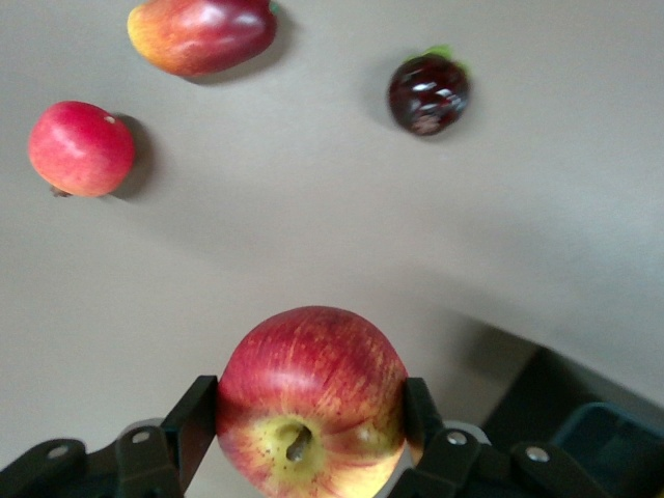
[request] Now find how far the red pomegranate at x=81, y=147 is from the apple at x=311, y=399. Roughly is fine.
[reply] 31 cm
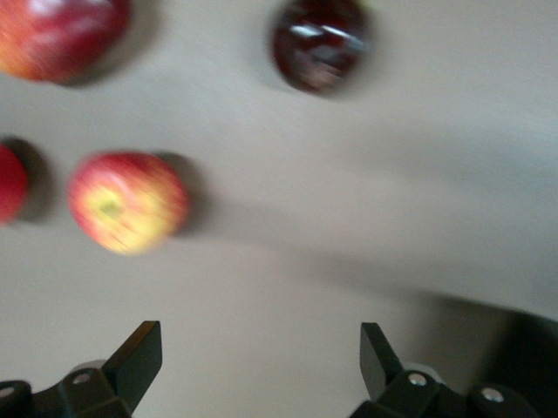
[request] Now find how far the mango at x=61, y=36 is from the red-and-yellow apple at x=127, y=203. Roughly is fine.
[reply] 12 cm
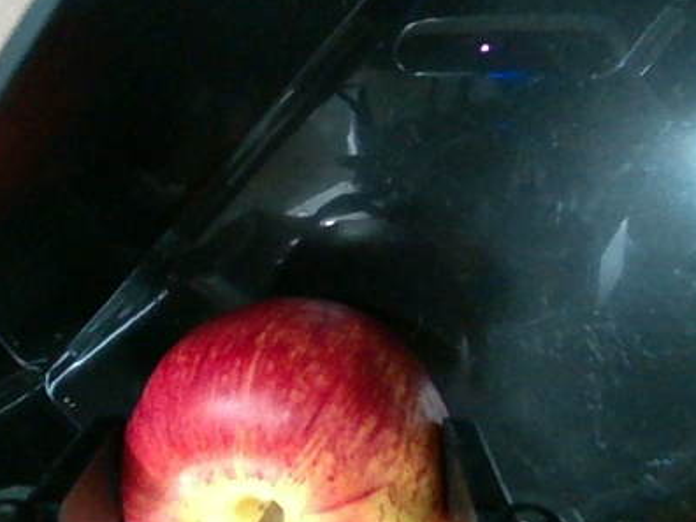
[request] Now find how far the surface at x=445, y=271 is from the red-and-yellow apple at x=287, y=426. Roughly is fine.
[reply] 7 cm
